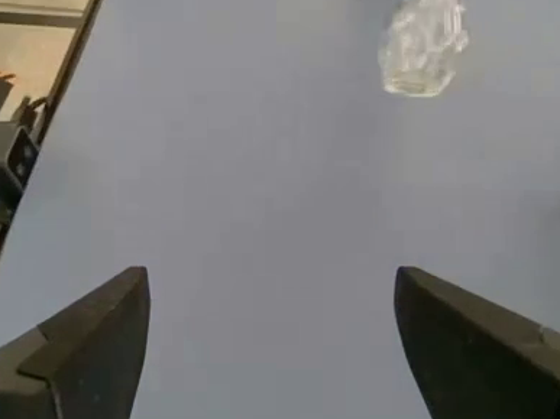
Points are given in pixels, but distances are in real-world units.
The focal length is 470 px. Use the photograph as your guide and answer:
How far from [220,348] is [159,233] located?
4.10 inches

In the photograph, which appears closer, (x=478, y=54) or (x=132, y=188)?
(x=132, y=188)

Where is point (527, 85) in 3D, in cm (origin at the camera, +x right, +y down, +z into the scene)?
(25.2, -12.7, 50.9)

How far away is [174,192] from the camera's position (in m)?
0.389

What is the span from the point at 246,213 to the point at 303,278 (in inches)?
2.80

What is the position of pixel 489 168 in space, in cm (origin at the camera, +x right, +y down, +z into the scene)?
(18.6, -3.7, 44.1)

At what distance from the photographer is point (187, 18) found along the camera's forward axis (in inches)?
20.37

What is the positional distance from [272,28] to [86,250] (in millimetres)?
322

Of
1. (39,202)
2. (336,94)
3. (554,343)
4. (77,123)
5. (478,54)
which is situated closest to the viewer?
(554,343)

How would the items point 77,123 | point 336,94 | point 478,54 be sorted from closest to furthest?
1. point 77,123
2. point 336,94
3. point 478,54

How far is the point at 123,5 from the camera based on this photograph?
0.520 m

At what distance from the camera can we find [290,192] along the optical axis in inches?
15.83

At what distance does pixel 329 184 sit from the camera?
1.350ft

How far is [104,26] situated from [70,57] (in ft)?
0.188

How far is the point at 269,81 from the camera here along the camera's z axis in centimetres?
47.5

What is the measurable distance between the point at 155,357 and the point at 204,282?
0.065 meters

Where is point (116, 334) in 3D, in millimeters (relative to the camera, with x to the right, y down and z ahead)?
(-27, 21, 76)

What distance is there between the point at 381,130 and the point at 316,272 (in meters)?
0.165

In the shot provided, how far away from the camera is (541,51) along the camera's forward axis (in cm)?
54.3

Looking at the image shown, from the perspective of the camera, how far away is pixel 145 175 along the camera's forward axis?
1.297ft

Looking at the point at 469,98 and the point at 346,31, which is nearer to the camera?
the point at 469,98

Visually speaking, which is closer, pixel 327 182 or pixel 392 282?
pixel 392 282

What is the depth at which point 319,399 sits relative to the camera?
1.030 feet
